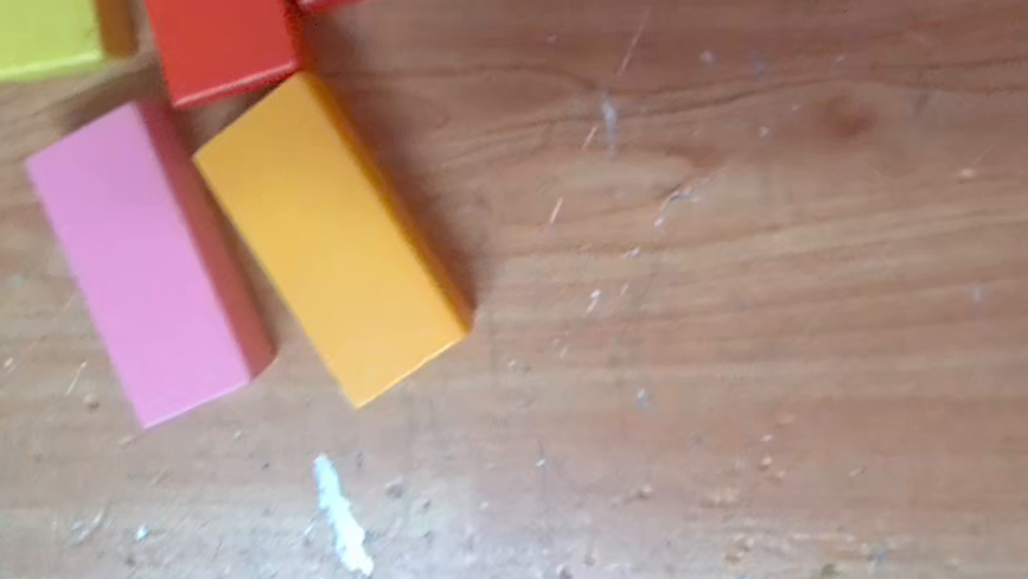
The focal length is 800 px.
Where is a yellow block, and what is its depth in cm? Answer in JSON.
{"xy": [320, 218], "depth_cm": 16.9}
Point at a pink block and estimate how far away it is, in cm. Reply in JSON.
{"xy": [114, 179], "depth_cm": 17.5}
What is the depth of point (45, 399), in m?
0.20
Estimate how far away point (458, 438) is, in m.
0.18
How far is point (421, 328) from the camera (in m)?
0.17
